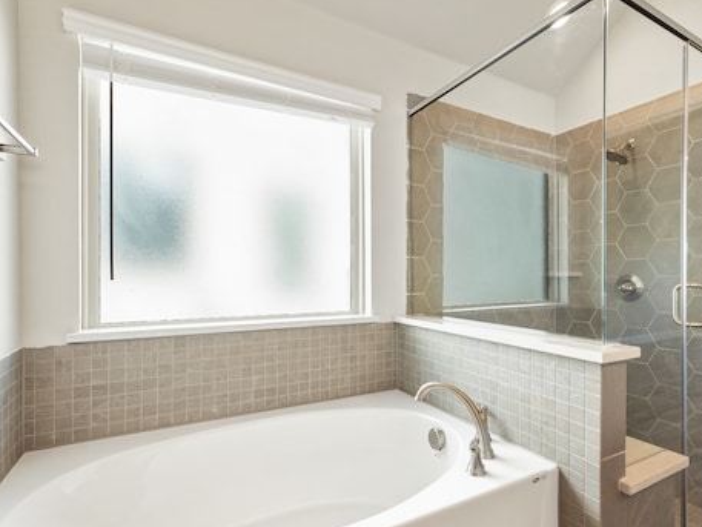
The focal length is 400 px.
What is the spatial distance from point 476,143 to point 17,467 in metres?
2.34

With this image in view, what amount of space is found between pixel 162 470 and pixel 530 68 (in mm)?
2357

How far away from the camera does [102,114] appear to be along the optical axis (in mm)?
1669

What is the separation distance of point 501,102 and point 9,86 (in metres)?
2.05

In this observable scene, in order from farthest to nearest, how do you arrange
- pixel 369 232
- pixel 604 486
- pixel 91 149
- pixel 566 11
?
pixel 369 232, pixel 91 149, pixel 566 11, pixel 604 486

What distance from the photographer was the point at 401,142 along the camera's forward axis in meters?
2.14

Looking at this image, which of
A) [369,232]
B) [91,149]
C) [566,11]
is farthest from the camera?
[369,232]

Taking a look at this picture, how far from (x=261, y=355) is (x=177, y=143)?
96cm

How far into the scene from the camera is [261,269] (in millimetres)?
1938

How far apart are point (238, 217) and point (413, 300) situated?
97 centimetres

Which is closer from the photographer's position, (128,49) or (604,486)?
(604,486)

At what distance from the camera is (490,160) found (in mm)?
2204

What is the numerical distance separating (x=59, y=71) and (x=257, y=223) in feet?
2.75

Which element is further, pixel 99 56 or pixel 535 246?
pixel 535 246

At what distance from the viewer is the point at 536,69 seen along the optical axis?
1938mm

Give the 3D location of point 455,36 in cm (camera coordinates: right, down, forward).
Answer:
(58, -124, 216)

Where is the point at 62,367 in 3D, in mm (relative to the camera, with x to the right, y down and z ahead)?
(-989, 367, 1560)

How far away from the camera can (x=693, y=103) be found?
164cm

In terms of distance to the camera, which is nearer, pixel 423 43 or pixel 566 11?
pixel 566 11

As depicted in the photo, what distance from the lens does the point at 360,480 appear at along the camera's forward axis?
1.69m

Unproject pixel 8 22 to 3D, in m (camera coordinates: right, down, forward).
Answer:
(-1.05, -0.75, 1.43)

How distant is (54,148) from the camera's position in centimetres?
156

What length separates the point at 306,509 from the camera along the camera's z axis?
64.7 inches
